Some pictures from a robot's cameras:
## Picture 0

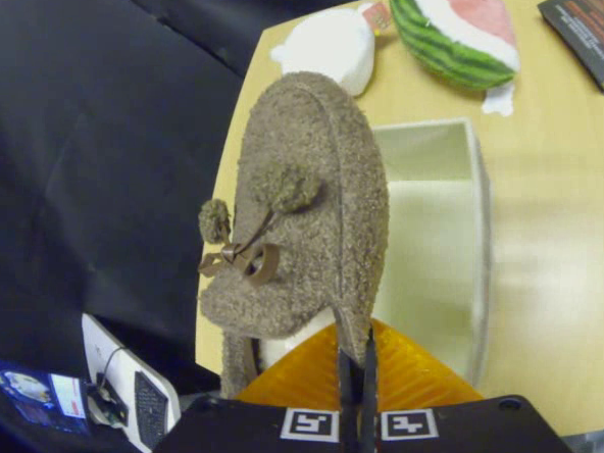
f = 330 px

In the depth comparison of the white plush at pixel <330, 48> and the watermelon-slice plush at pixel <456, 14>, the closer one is the watermelon-slice plush.
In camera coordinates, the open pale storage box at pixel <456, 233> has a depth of 32.6 cm.
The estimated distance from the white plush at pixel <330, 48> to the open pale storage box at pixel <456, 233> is 30.8 cm.
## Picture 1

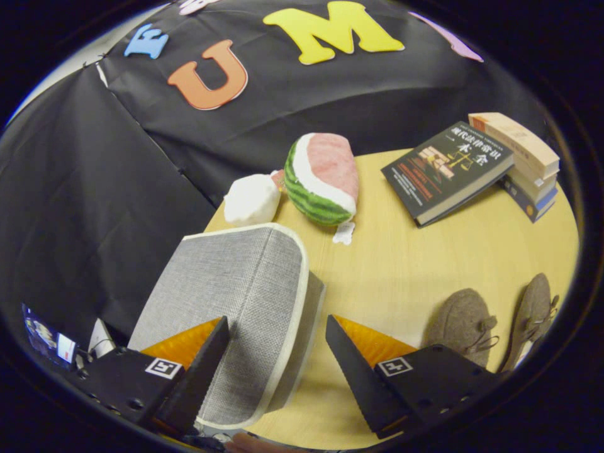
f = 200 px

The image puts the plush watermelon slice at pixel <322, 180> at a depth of 34.6 cm.
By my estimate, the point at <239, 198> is 44.3 cm from the camera.
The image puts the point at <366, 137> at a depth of 57.5 cm.
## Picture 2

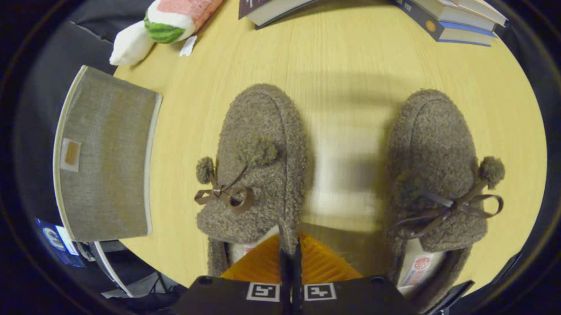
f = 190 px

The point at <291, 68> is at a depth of 20.1 cm.
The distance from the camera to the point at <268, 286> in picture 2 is 6.7 cm.
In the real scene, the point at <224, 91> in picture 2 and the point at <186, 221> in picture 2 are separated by 20.8 cm, point to point.
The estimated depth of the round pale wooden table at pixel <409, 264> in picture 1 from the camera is 28.5 cm.
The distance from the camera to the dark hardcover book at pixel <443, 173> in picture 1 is 28.8 cm.
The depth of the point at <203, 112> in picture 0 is 91.3 cm.
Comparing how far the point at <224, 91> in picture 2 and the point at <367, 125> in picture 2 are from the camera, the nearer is the point at <367, 125> in picture 2.
